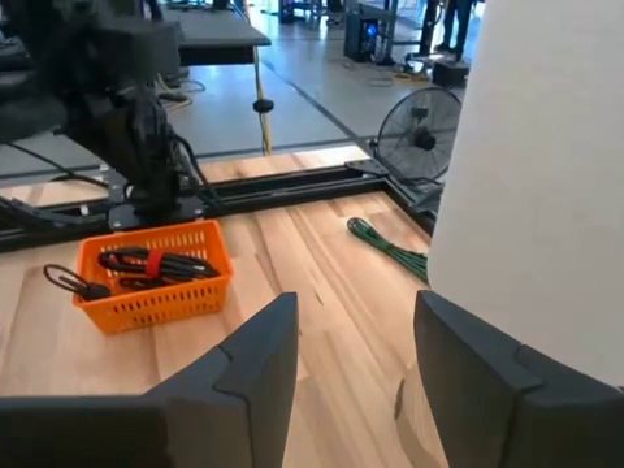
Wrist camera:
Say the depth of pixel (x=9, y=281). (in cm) approximately 49.7 cm
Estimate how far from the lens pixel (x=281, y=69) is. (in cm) approximately 454.5 cm
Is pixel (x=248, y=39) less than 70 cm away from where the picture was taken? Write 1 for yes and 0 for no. 0
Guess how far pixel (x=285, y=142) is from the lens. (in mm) approximately 2974 mm
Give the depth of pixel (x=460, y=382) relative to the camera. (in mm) approximately 79 mm
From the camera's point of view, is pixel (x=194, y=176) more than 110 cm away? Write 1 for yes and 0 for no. 0
